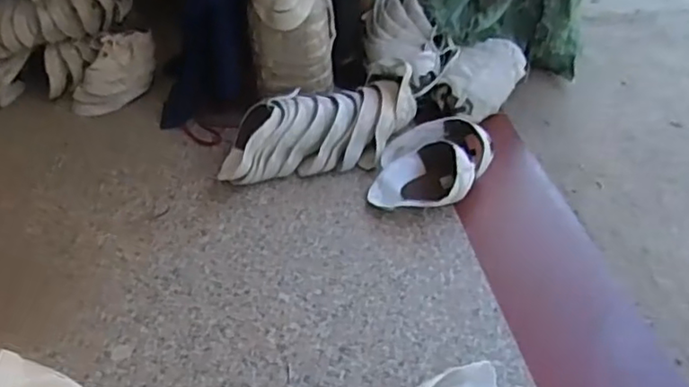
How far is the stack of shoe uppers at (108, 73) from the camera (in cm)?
159.7
